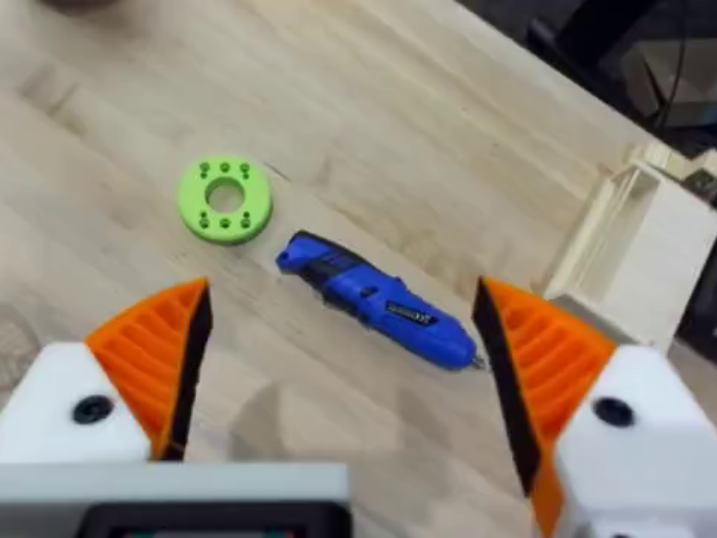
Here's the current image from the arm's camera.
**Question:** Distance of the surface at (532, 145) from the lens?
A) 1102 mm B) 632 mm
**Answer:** B

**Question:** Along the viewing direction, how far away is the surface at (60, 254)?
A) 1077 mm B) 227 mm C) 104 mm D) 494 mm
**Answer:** D

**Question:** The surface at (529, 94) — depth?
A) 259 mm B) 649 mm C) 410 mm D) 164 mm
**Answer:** B

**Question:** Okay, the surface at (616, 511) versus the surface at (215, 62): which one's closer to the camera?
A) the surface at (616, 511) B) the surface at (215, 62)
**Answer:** A

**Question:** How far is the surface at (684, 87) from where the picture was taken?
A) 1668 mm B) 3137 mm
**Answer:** A

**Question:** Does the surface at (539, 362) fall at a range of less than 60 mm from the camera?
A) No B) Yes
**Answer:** A

